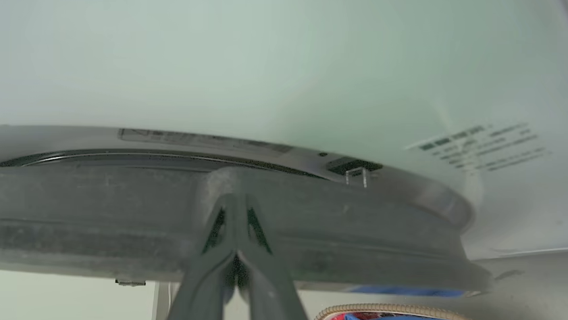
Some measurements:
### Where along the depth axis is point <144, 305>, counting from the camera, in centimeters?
Looks like 49.4 cm.

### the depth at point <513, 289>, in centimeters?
I'd say 53.9 cm.

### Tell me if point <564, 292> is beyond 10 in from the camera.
Yes.

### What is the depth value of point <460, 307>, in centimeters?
About 56.6 cm.

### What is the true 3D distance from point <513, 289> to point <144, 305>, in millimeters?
Roughly 569 mm in a straight line.

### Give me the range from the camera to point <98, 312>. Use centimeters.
45.1 cm, roughly.

